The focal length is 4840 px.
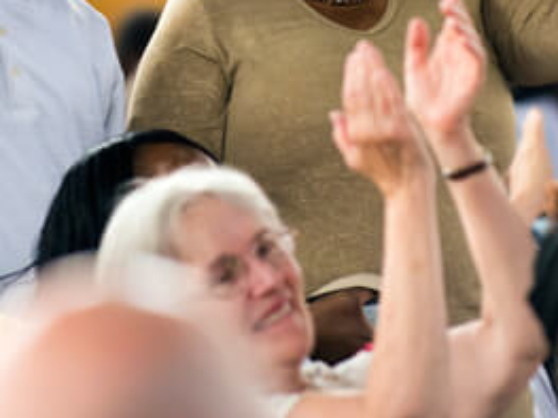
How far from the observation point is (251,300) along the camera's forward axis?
18.5ft

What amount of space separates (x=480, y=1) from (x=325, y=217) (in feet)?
1.41

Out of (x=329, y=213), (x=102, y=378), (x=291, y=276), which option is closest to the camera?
(x=102, y=378)

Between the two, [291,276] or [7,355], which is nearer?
[7,355]

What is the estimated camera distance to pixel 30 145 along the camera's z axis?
7.31 metres

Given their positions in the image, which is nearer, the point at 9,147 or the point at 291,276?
the point at 291,276

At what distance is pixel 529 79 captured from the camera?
7.33 m

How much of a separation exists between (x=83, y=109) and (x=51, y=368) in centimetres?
463

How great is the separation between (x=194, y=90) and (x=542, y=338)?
1.64 meters

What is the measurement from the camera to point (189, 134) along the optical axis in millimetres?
7171

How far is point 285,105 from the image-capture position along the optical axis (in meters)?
7.11

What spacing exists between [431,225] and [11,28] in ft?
7.20

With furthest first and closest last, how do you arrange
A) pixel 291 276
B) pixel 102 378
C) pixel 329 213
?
pixel 329 213 > pixel 291 276 > pixel 102 378

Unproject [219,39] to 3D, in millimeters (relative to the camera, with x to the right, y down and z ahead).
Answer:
(-89, -253, 7215)

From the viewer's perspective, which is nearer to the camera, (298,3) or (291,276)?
(291,276)

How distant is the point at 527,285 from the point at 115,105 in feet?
6.88

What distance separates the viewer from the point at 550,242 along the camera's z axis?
547 cm

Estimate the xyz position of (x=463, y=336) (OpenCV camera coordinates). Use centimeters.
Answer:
(22, 15, 577)

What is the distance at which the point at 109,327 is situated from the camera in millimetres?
2912

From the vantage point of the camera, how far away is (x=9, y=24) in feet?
24.4

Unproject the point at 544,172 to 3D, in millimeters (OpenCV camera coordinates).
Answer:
(393, -54, 7194)

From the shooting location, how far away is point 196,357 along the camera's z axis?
2.83 m

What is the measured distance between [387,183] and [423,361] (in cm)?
23
